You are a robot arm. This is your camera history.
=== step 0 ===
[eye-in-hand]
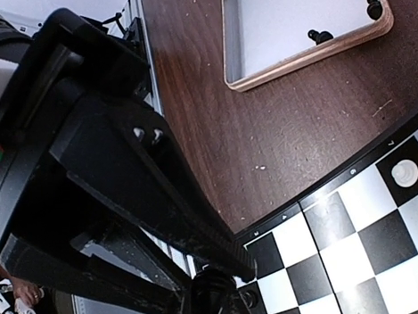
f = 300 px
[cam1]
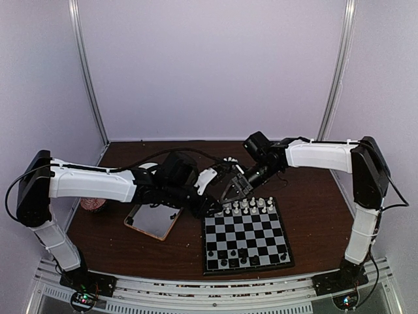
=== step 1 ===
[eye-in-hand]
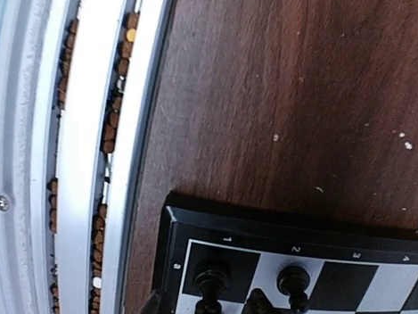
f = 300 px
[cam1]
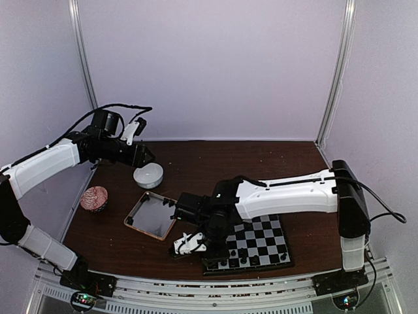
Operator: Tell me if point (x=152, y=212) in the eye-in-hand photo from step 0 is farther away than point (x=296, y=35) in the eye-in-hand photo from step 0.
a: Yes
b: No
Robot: b
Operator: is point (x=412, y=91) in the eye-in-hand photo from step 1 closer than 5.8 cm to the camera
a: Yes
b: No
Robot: b
